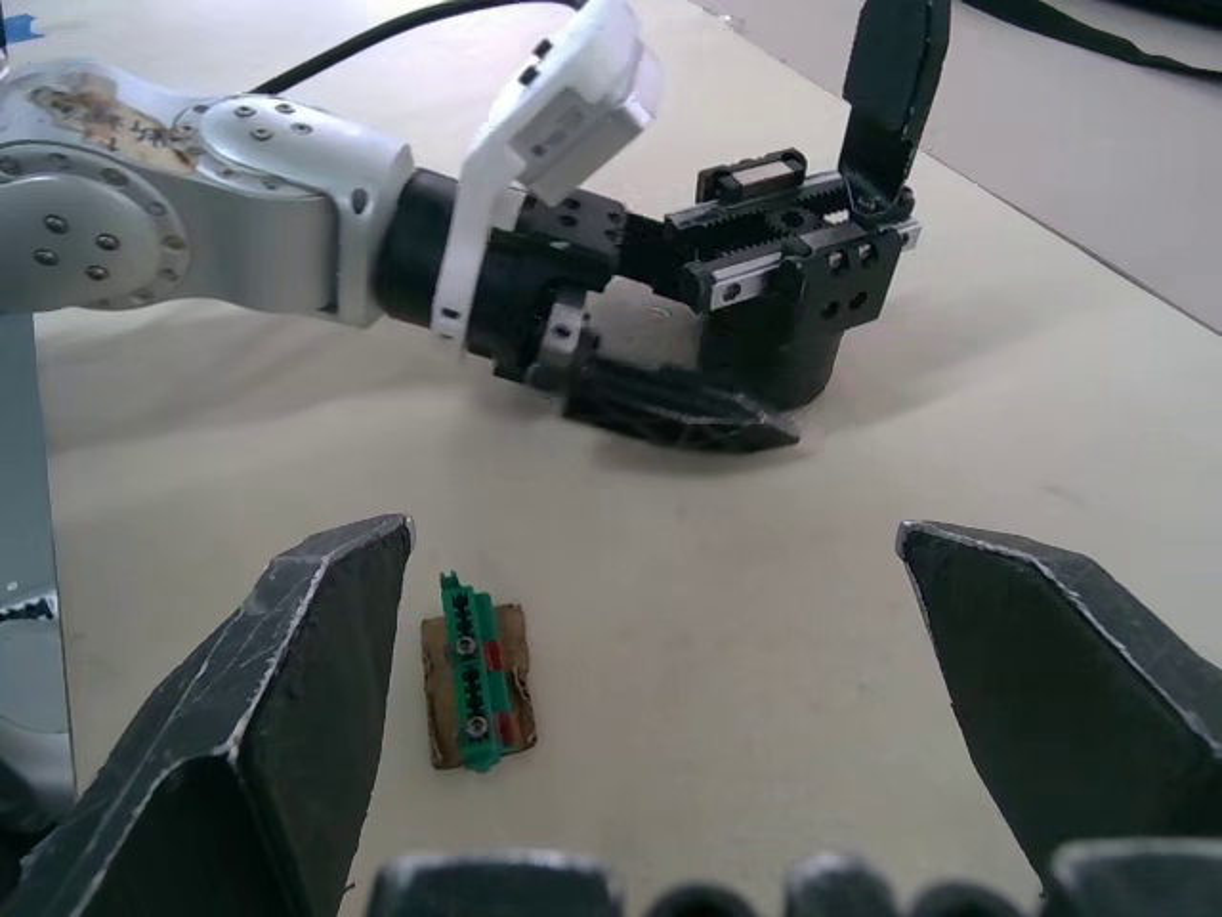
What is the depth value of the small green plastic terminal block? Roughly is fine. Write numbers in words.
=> Eighteen centimetres
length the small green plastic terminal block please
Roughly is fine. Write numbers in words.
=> Five centimetres
